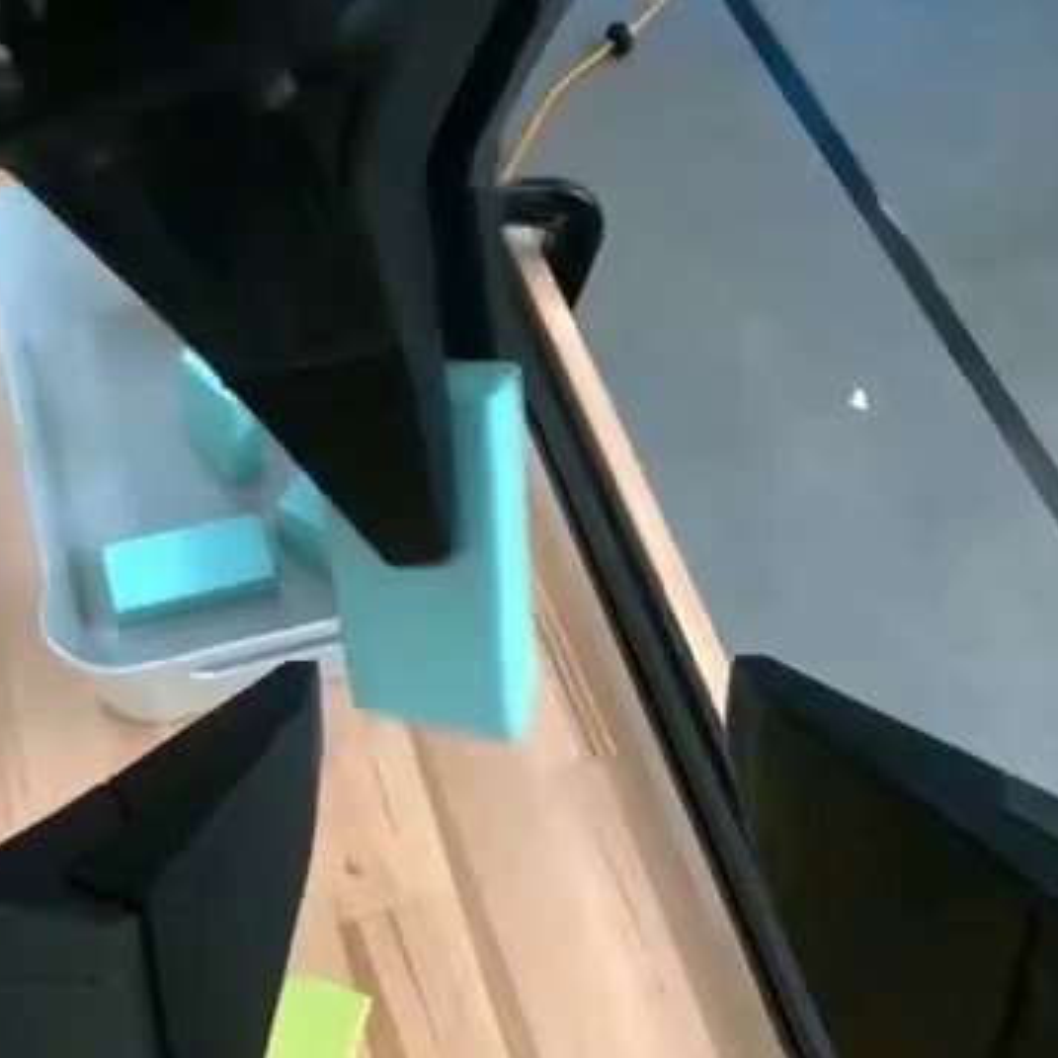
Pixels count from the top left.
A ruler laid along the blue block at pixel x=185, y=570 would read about 6.0 centimetres.
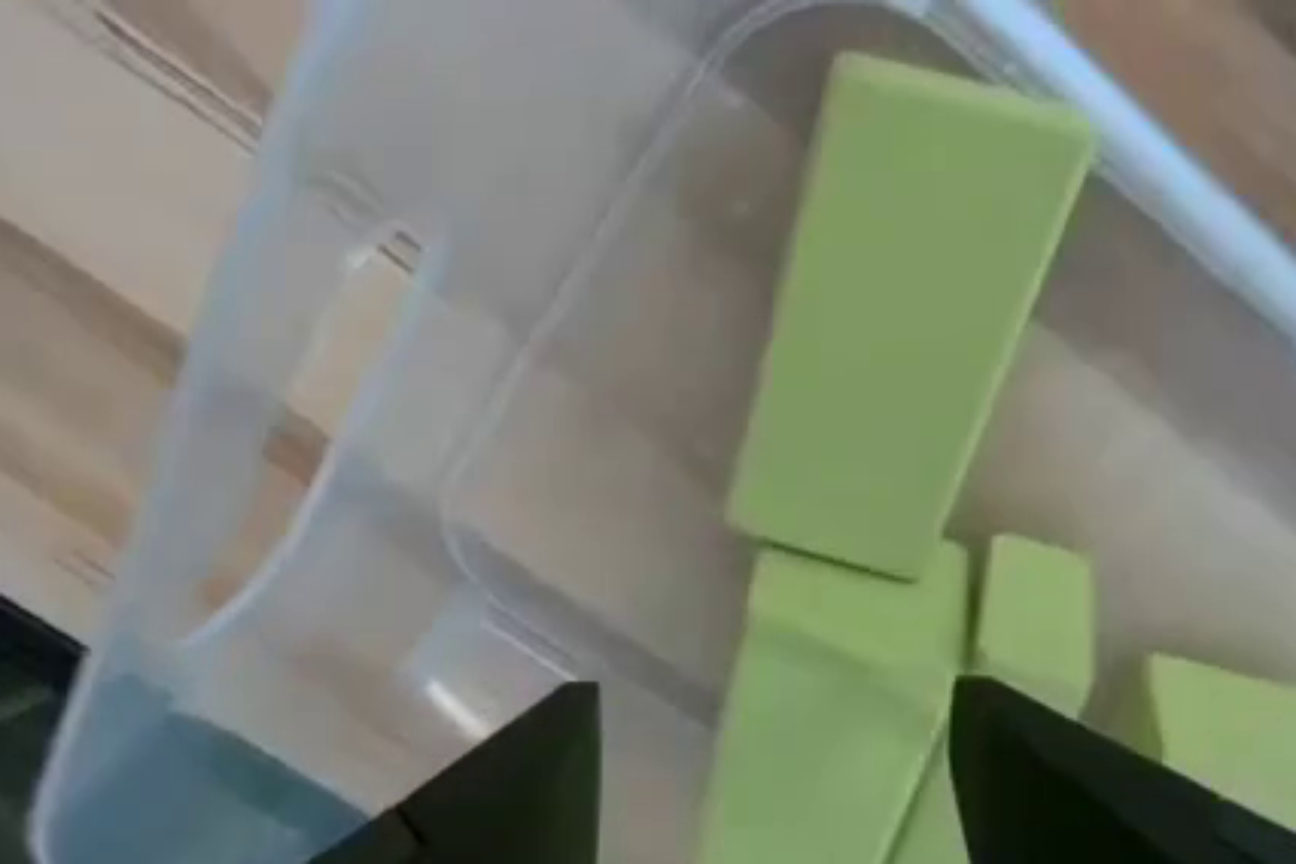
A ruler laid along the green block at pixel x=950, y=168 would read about 5.9 centimetres.
